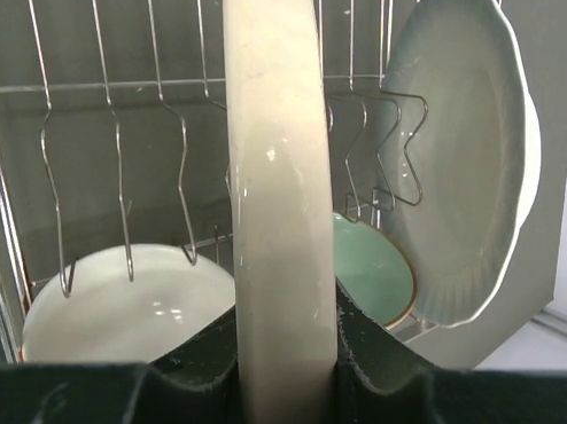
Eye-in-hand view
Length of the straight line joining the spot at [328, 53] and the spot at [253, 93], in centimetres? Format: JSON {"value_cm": 30.9}
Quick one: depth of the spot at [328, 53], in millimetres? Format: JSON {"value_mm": 363}
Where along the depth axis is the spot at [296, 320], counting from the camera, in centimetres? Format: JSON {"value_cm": 7.4}
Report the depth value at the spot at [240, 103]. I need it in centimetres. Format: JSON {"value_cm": 7.6}
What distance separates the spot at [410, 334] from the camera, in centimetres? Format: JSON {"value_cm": 53.5}
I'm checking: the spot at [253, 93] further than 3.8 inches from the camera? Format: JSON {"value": false}
